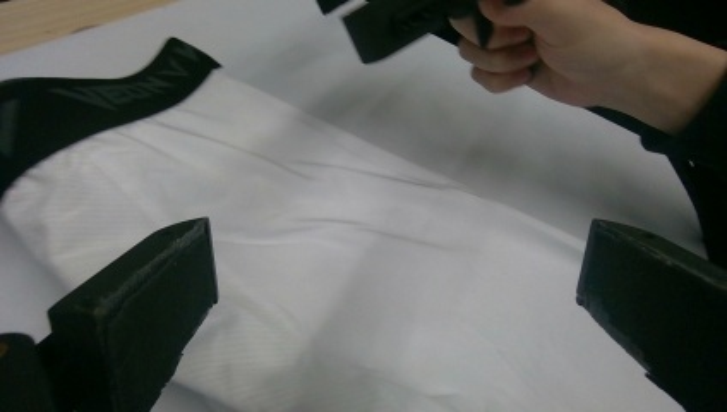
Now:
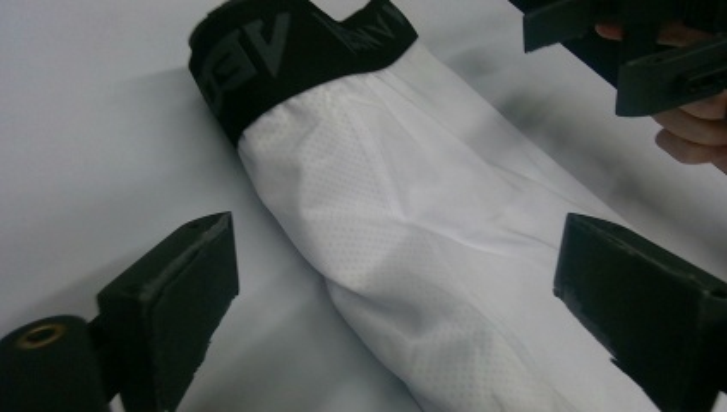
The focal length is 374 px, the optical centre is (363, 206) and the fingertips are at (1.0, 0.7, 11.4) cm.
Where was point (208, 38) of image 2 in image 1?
out of view
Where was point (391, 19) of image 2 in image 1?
[185, 59]
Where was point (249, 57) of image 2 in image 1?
out of view
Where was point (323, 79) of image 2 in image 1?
[63, 145]
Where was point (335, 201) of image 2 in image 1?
[93, 242]
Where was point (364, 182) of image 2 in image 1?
[128, 218]
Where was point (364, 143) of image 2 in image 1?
[123, 186]
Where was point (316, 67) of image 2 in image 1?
[55, 136]
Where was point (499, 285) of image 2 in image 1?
[284, 271]
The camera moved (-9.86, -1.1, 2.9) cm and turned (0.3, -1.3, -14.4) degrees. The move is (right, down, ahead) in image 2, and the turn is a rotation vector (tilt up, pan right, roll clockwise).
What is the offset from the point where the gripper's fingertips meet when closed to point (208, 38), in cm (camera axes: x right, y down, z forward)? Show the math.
In image 1: out of view, so can't triangulate
Estimated depth ≈ 13.1 cm
Right of the camera = (x − centre x) × depth / focal length = (208 − 363) × 13.1 / 374 = -5.4 cm
Down from the camera = (y − centre y) × depth / focal length = (38 − 206) × 13.1 / 374 = -5.9 cm
From the fingertips = (right, down, depth) − fingertips = (-5.4, -5.9, 13.1) − (1.0, 0.7, 11.4) = (-6.4, -6.6, 1.7) cm
Would the fingertips close on that exact spot? no
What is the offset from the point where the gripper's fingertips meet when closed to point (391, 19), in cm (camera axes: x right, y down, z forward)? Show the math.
In image 1: (185, 59)
Lens distortion: small
Corrected for the turn = (185, 59) rotated by (-0.3, 1.3, 14.4) degrees = (237, 24)
Disparity in x = 237 − 391 = -154 px
Pixels from centre = 237 − 363 = -126 px
Depth = (focal length × move right − pixels from centre × move ahead) / disparity = (374 × (-9.86) − (-126) × 2.9) / (-154) = (-3687.64 − (-365.4)) / (-154) = -3322.24 / (-154) = 21.6 cm
Right of the camera = (x − centre x) × depth / focal length = (391 − 363) × 21.6 / 374 = 1.6 cm
Down from the camera = (y − centre y) × depth / focal length = (19 − 206) × 21.6 / 374 = -10.8 cm
From the fingertips = (right, down, depth) − fingertips = (1.6, -10.8, 21.6) − (1.0, 0.7, 11.4) = (0.6, -11.5, 10.2) cm
Would the fingertips close on that exact spot? no
